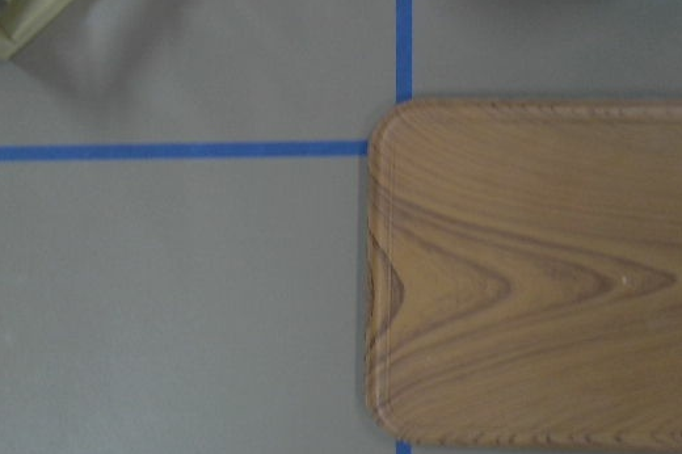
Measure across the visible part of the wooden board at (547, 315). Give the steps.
Physical span: about 21.1 cm
Opposite edges: (547, 446), (549, 102)
Apparent span = sqrt((549 - 547)^2 + (446 - 102)^2) = 344 px
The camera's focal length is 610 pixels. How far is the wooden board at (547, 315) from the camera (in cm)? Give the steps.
Depth = focal length * physical span / apparent span = 610 * 21.1 / 344 = 37.4 cm
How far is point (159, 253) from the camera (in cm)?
40.3
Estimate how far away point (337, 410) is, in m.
0.40
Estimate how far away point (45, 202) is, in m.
0.41
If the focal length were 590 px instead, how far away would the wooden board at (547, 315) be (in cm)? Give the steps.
Depth = focal length * physical span / apparent span = 590 * 21.1 / 344 = 36.2 cm
